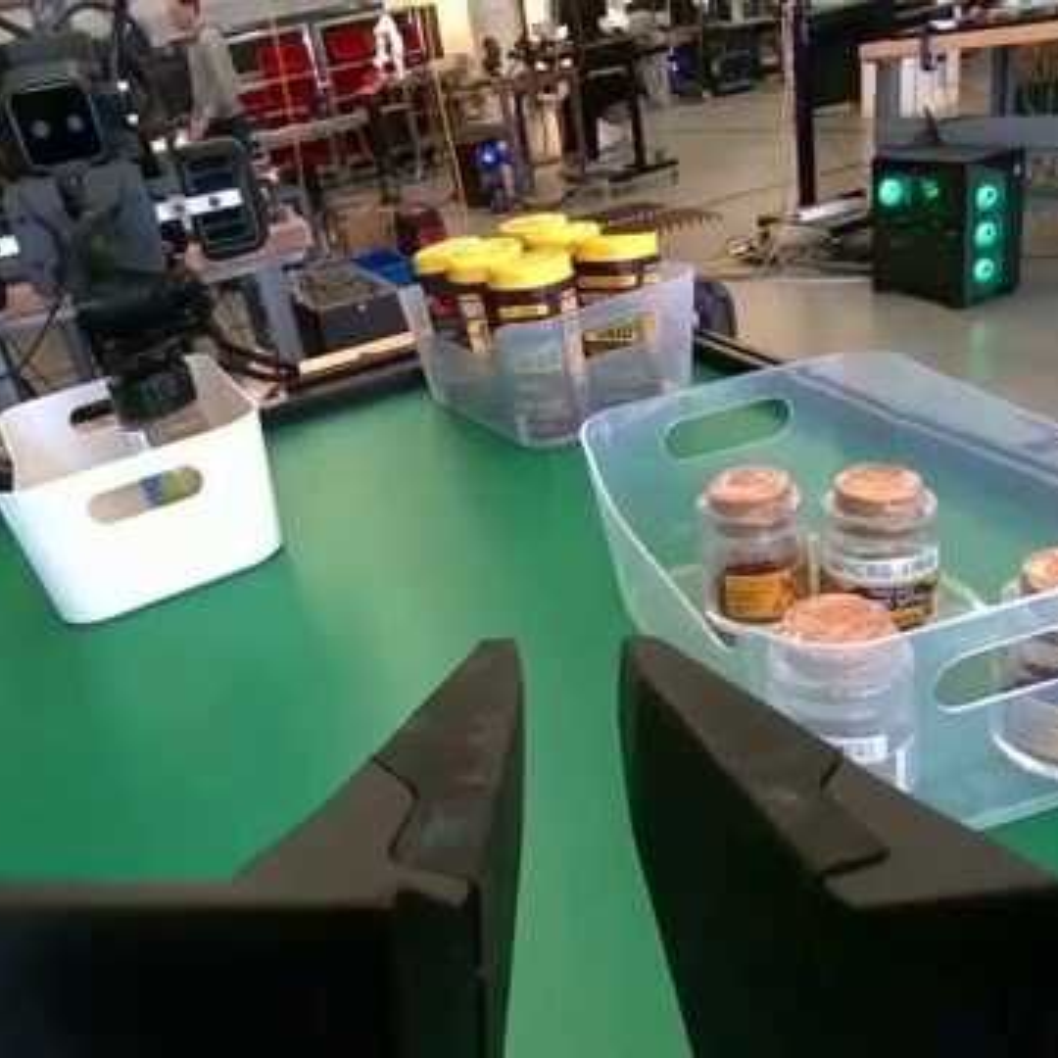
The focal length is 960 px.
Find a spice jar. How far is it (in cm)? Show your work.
Position in the image: (883, 504)
Endpoints: (821, 546), (938, 546)
Apparent span = 938 - 821 = 117 px
Actual span: about 4.1 cm
Distance = focal length * actual span / apparent span = 960 * 4.1 / 117 = 33.6 cm
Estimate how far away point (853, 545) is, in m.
0.35
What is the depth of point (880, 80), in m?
3.81
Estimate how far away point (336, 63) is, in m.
3.98
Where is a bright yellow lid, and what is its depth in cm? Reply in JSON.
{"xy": [633, 245], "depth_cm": 60.5}
